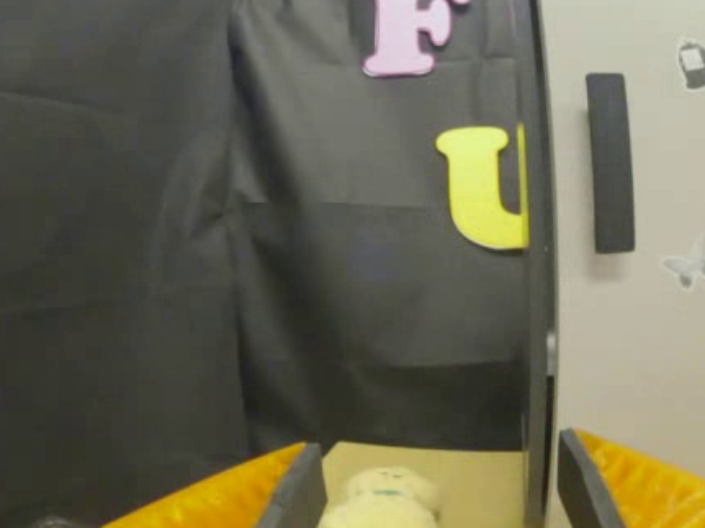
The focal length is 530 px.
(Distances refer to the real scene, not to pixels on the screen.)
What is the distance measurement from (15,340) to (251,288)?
1.859ft

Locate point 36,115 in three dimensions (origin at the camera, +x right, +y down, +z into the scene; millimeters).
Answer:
(-575, -263, 785)

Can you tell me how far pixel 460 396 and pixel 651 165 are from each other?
2.914ft

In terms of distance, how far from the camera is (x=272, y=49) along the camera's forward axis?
1214 millimetres

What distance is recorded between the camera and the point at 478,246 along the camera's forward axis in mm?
1102

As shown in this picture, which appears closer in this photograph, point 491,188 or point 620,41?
point 620,41

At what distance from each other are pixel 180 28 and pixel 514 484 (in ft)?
4.181

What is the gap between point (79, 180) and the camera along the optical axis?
0.885 metres

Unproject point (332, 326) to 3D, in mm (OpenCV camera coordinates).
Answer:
(-45, 159, 1170)

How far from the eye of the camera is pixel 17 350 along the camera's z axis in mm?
759

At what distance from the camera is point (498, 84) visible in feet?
3.640

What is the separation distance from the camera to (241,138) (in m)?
1.212

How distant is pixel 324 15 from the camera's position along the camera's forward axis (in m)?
1.196

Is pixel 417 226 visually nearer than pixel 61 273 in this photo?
No

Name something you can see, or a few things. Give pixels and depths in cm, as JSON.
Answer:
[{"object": "pale plush toy", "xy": [381, 523], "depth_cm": 60.6}, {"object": "black handle", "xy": [610, 164], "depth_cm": 33.9}]

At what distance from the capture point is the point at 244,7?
1235 millimetres

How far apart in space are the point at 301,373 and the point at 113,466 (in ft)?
1.635

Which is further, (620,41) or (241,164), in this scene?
(241,164)
